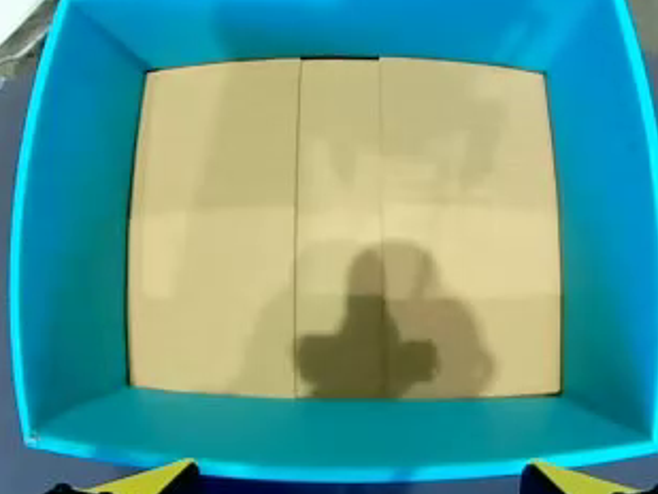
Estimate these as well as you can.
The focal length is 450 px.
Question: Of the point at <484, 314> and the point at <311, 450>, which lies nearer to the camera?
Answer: the point at <311, 450>

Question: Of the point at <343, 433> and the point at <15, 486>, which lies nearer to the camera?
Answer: the point at <343, 433>

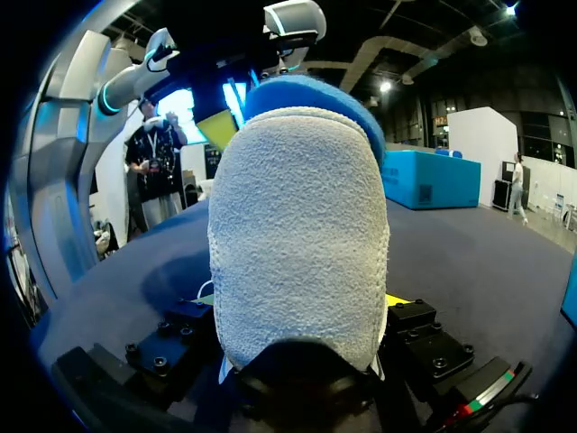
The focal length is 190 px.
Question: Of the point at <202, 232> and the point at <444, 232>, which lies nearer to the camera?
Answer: the point at <444, 232>

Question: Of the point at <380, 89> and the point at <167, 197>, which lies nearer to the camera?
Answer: the point at <167, 197>

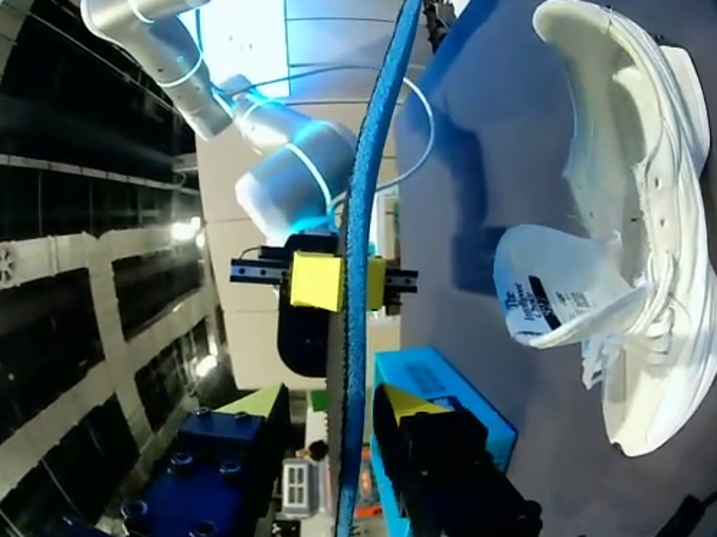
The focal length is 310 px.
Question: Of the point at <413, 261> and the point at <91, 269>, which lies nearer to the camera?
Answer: the point at <413, 261>

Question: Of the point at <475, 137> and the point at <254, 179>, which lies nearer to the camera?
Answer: the point at <254, 179>

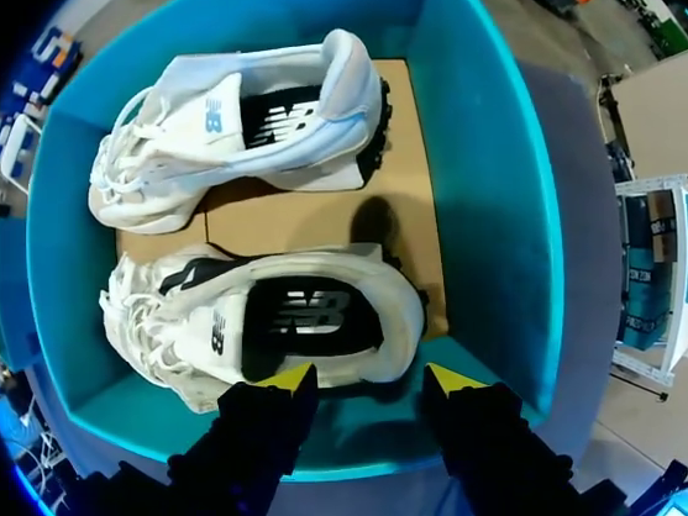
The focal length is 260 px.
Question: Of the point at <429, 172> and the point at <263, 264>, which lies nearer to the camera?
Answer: the point at <263, 264>

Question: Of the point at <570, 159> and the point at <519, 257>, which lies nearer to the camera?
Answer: the point at <519, 257>

